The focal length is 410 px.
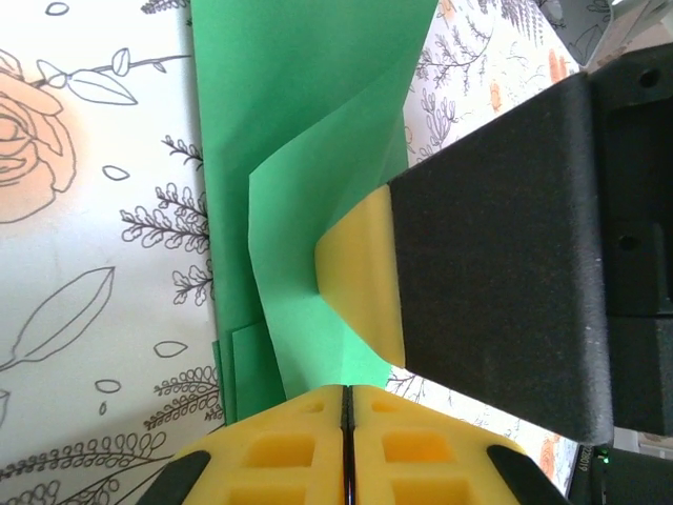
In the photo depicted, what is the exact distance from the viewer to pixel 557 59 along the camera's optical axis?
38.8 cm

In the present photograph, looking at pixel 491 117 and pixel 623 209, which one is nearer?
pixel 623 209

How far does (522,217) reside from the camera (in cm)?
7.0

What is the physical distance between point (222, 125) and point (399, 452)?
80mm

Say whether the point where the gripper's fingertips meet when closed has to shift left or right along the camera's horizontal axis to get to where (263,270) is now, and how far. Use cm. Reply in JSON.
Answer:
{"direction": "left", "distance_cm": 2.1}

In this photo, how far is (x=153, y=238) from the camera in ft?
0.276

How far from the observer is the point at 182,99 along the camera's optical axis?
0.298ft

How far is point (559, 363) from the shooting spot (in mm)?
67

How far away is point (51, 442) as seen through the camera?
2.70 inches

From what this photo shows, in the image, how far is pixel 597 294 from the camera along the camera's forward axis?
6.6 cm

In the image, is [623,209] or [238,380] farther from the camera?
[238,380]

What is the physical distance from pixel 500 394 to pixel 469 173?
0.134ft

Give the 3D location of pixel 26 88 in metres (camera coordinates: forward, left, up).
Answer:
(0.069, 0.053, 0.028)

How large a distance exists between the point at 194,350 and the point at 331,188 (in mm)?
62

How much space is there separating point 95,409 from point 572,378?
0.274 ft

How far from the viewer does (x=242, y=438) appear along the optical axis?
67 mm

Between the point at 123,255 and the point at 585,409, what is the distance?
8.7 cm

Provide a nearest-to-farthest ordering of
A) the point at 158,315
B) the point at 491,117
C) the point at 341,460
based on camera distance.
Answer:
1. the point at 341,460
2. the point at 158,315
3. the point at 491,117

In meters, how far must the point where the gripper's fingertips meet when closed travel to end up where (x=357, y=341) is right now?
0.037

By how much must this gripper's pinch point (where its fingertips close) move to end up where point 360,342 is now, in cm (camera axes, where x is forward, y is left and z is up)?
(3.7, -0.5, 0.6)

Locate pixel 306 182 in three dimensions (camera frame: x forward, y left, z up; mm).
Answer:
(115, 9, 20)

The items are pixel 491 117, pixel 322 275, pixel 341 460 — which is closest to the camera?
pixel 341 460

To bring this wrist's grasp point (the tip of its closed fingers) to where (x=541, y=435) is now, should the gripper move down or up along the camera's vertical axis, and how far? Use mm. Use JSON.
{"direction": "down", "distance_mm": 88}

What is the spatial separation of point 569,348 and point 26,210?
0.305 ft

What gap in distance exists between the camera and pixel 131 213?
3.20 inches

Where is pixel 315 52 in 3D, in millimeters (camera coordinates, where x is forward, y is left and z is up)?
(124, 7, 61)

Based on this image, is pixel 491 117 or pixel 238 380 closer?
pixel 238 380
